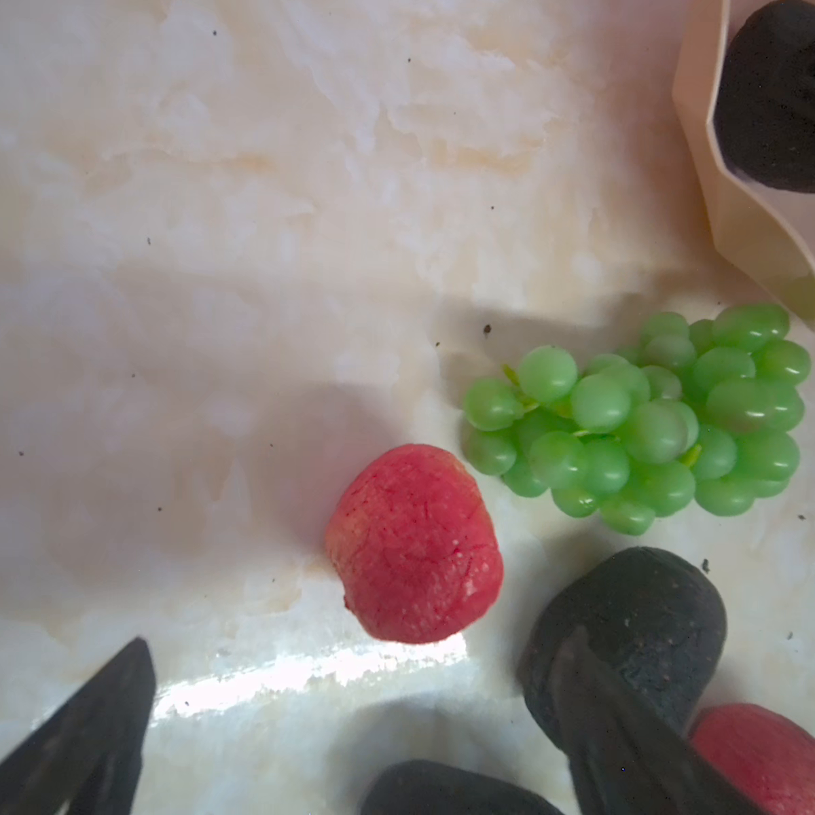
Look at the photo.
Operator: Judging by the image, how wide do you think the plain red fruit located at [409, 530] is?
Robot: Around 4.7 centimeters.
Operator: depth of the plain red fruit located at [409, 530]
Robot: Around 12.7 centimeters.
